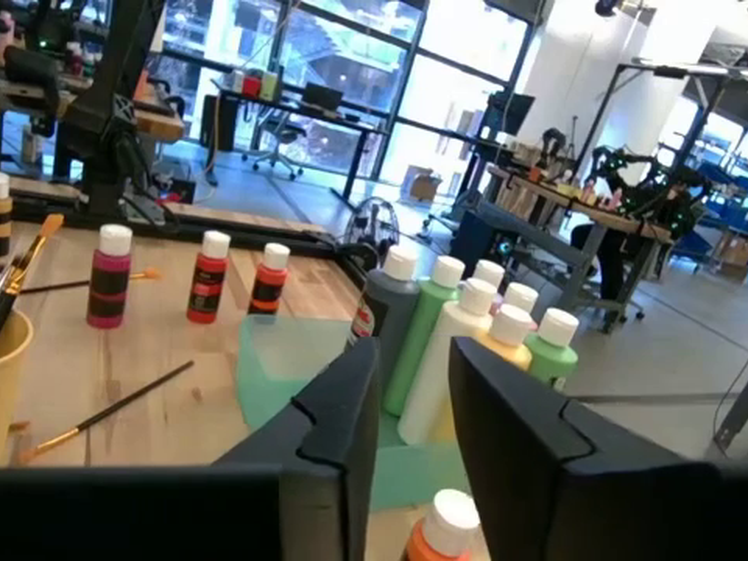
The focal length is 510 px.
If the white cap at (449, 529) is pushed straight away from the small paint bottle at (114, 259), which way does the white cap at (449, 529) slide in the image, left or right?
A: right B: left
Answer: A
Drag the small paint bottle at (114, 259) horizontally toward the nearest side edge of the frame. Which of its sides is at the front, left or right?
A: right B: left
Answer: B
